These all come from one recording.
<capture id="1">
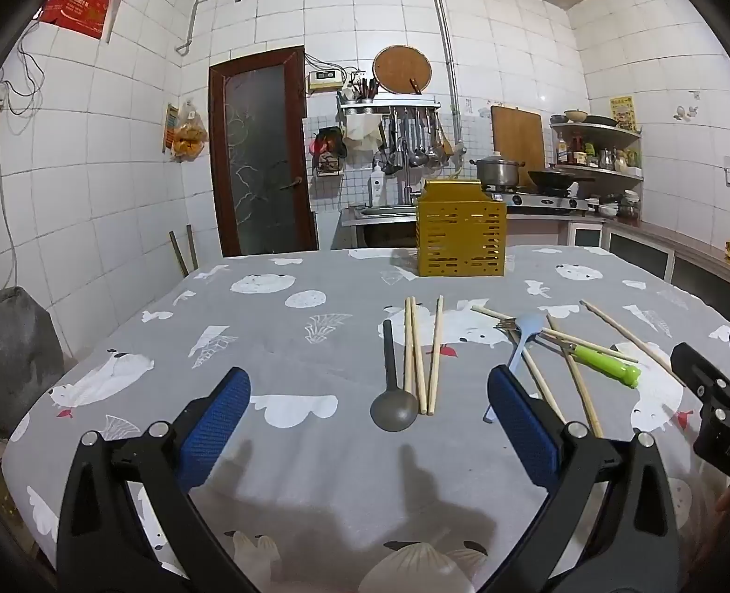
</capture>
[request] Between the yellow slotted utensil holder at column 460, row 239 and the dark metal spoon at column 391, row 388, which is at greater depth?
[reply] the yellow slotted utensil holder
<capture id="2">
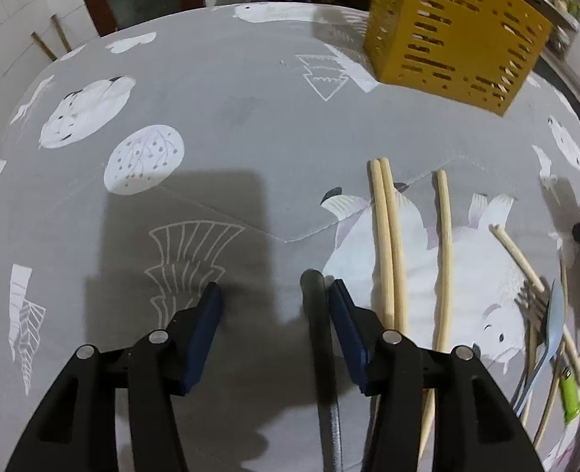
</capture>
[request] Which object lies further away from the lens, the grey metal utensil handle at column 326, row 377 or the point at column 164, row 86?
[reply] the point at column 164, row 86
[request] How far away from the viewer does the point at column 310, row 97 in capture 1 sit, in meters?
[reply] 1.417 metres
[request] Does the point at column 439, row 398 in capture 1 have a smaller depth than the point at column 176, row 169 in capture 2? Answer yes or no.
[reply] no
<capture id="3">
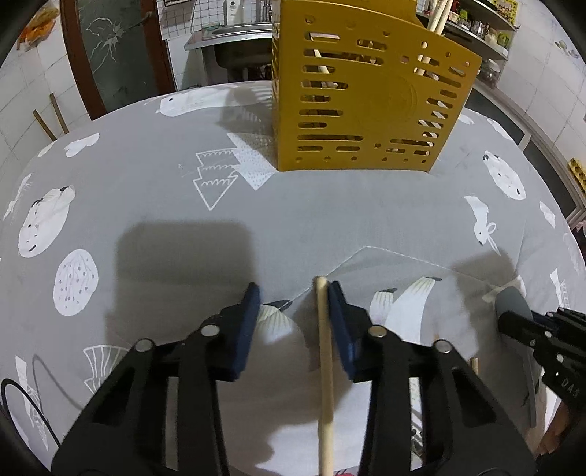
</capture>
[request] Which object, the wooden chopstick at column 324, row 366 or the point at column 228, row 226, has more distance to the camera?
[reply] the point at column 228, row 226
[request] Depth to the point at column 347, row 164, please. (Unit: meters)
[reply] 0.175 metres
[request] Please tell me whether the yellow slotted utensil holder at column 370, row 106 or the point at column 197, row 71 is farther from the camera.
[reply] the point at column 197, row 71
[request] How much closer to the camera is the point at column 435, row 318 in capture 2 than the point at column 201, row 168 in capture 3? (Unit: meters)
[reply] 0.054 metres
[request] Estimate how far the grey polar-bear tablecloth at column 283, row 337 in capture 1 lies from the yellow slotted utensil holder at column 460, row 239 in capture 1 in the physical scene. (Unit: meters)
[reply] 0.315 metres
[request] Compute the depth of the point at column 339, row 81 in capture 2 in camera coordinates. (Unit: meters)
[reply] 0.173 metres
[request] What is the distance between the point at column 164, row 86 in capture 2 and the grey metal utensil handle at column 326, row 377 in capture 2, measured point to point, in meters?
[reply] 0.236 metres
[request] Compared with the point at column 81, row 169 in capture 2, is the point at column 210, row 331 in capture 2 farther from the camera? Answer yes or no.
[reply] no
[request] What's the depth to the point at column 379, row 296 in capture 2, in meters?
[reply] 0.119 metres
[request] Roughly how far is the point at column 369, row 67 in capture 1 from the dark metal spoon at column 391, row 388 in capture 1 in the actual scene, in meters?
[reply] 1.859 metres
